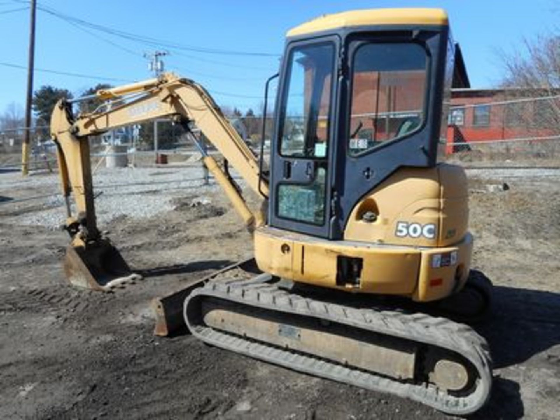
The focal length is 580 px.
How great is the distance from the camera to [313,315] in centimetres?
446

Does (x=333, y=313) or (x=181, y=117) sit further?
(x=181, y=117)

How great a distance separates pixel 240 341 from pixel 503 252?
16.8 feet

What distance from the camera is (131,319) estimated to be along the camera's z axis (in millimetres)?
5895

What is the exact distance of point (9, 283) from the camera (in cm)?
732

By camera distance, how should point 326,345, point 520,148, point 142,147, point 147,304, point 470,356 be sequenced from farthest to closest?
point 142,147 → point 520,148 → point 147,304 → point 326,345 → point 470,356

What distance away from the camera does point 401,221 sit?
14.2ft

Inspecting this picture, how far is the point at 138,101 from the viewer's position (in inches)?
256

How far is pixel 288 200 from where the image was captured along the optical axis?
16.0 ft

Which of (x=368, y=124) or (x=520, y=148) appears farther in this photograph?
(x=520, y=148)

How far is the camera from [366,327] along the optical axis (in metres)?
4.23

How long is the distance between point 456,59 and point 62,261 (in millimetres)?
5894

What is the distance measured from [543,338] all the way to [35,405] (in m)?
4.40

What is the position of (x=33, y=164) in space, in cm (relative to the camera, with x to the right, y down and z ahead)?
(-999, -184, 2369)

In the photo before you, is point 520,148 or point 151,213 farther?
point 520,148

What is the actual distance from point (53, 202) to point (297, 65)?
10.5 metres

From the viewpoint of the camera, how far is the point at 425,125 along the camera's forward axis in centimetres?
422

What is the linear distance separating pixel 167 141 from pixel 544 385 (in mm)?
25898

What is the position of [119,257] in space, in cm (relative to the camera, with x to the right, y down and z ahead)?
(-205, 61, 742)

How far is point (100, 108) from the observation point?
22.9 feet

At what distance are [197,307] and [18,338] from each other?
5.67 ft

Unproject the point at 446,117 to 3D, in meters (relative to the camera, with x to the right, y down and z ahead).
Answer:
(1.38, -0.76, 4.82)

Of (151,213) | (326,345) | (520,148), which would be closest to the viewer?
(326,345)
